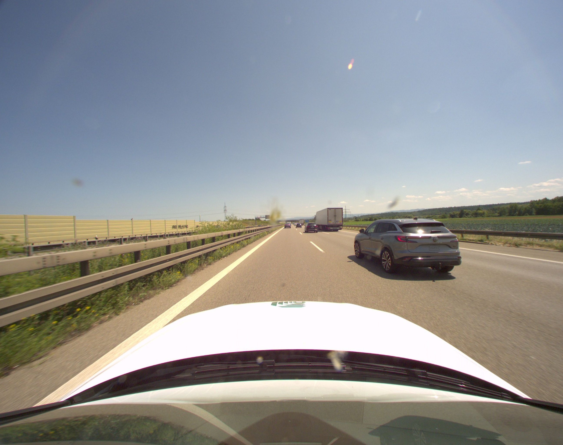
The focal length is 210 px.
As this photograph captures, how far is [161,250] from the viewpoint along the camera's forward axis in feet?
20.4

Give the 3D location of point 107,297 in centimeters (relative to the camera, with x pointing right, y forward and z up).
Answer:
(-318, 376, -135)

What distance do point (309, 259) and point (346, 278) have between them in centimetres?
329

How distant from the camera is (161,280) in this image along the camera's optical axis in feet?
17.3

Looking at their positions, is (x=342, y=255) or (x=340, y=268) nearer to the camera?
(x=340, y=268)

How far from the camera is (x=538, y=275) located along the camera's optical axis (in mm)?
5629

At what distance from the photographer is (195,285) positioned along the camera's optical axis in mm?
5374

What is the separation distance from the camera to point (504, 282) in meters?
5.04

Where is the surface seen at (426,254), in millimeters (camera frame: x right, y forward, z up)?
(3057, 4568, -714)

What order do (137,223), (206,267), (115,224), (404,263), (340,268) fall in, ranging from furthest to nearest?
(137,223)
(115,224)
(206,267)
(340,268)
(404,263)

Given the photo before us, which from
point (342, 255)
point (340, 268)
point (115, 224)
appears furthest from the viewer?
point (115, 224)

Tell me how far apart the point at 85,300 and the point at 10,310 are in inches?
42.1

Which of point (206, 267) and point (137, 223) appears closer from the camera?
point (206, 267)

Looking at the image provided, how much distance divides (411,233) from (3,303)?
7.00 metres

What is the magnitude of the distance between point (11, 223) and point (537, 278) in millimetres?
37901

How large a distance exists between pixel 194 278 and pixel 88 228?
3441 cm

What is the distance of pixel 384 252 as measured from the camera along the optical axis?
6553 millimetres

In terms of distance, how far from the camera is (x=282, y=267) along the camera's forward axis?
7330mm

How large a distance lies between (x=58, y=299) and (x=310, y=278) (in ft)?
15.9

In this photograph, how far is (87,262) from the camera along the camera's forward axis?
389cm

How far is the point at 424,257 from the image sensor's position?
457 centimetres

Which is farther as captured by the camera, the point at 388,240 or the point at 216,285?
the point at 388,240

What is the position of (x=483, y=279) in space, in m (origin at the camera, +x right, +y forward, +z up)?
(4.60, 4.90, -1.33)
